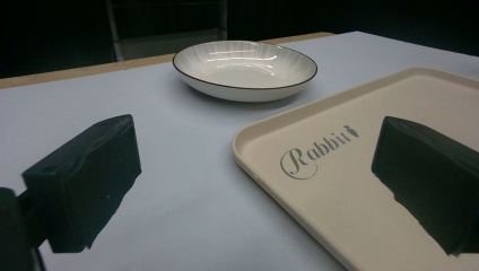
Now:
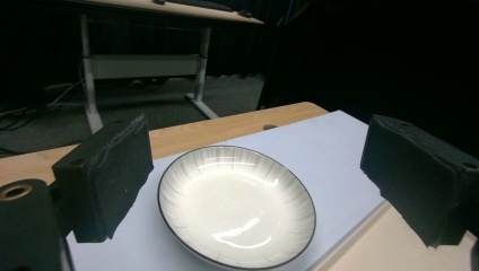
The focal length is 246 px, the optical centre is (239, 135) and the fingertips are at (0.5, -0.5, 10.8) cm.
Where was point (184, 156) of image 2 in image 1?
[196, 45]
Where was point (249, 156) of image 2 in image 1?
[256, 48]
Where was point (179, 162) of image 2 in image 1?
[191, 49]
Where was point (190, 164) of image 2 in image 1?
[203, 54]
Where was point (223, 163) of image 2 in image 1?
[233, 57]
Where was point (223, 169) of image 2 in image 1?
[234, 63]
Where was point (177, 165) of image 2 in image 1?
[191, 51]
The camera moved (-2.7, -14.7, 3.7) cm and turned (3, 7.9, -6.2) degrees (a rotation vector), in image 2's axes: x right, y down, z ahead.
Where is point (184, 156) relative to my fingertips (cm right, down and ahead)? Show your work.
Same point in image 1: (196, 45)
Lens distortion: small
With the camera's turn undone = (196, 45) rotated by (-3, -7.9, 6.2) degrees = (171, 51)
Shift in y = 51 − 156 = -105 px
Pixels from centre = 51 − 135 = -84 px
Depth = (focal length × move down − pixels from centre × move ahead) / shift = (246 × (-14.7) − (-84) × 3.7) / (-105) = (-3616.2 − (-310.8)) / (-105) = -3305.4 / (-105) = 31.5 cm
Right of the camera = (x − centre x) × depth / focal length = (184 − 239) × 31.5 / 246 = -7.0 cm
Down from the camera = (y − centre y) × depth / focal length = (156 − 135) × 31.5 / 246 = 2.7 cm
Offset = (right, down, depth) − fingertips = (-7.0, 2.7, 31.5) − (0.5, -0.5, 10.8) = (-7.5, 3.2, 20.7) cm
Between the fingers? no
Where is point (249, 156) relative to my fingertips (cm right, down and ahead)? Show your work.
Same point in image 1: (256, 48)
Lens distortion: small
With the camera's turn undone = (256, 48) rotated by (-3, -7.9, 6.2) degrees = (231, 63)
Shift in y = 63 − 156 = -93 px
Pixels from centre = 63 − 135 = -72 px
Depth = (focal length × move down − pixels from centre × move ahead) / shift = (246 × (-14.7) − (-72) × 3.7) / (-93) = (-3616.2 − (-266.4)) / (-93) = -3349.8 / (-93) = 36.0 cm
Right of the camera = (x − centre x) × depth / focal length = (249 − 239) × 36.0 / 246 = 1.5 cm
Down from the camera = (y − centre y) × depth / focal length = (156 − 135) × 36.0 / 246 = 3.1 cm
Offset = (right, down, depth) − fingertips = (1.5, 3.1, 36.0) − (0.5, -0.5, 10.8) = (1.0, 3.6, 25.2) cm
Between the fingers? no
